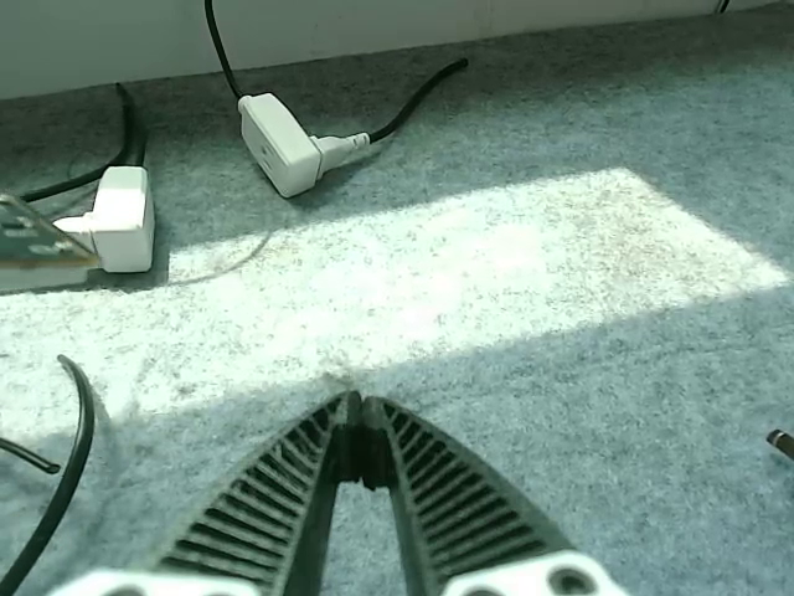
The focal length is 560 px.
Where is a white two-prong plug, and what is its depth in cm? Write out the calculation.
Pixel: (293, 158)
Endpoints: (272, 95), (328, 171)
Size in pixels = sqrt((328 - 272)^2 + (171 - 95)^2) = 94 px
Physical size ≈ 4.8 cm
Distance = focal length * physical size / size in pixels = 560 * 4.8 / 94 = 28.6 cm
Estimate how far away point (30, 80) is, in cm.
37.0
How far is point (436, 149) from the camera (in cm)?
33.4
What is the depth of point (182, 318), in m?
0.25
